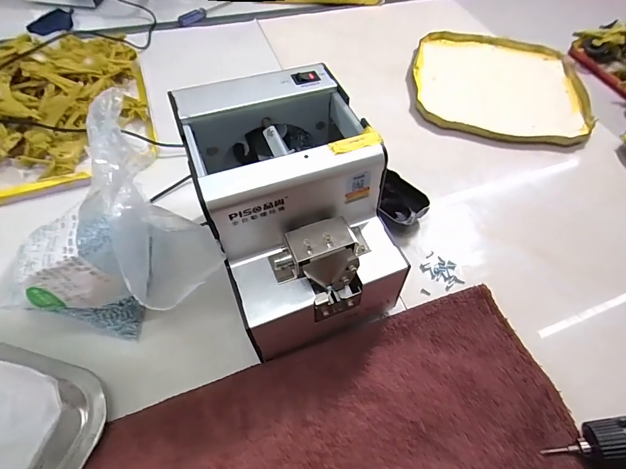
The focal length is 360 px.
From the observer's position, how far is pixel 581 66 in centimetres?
54.0

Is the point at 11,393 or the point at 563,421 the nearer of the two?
the point at 563,421

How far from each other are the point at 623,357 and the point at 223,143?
16.95 inches

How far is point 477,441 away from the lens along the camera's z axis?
26.0cm

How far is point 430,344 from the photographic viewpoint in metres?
0.31

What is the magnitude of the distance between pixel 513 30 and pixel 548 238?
1.460 ft

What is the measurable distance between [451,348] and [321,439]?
0.13 metres

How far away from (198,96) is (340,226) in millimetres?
146

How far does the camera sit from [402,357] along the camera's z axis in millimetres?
299

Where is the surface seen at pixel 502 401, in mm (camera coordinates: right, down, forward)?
(150, 132, 273)

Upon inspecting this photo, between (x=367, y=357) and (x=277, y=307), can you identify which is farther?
(x=367, y=357)

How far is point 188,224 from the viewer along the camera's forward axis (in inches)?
10.02

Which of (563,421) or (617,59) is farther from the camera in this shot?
(617,59)

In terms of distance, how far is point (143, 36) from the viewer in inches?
23.47

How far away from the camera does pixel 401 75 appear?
0.54m

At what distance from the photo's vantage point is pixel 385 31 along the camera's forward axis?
1.990ft

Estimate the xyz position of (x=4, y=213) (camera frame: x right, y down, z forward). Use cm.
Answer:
(-31.0, -2.1, 40.2)

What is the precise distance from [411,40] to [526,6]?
0.29m

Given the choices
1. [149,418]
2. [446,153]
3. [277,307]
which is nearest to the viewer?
[277,307]

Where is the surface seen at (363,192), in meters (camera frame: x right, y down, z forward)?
(0.038, -0.031, 0.266)

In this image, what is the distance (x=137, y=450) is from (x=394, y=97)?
0.49m

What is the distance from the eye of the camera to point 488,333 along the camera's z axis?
31.0cm

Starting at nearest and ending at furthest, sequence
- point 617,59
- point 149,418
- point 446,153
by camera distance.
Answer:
point 149,418 → point 446,153 → point 617,59
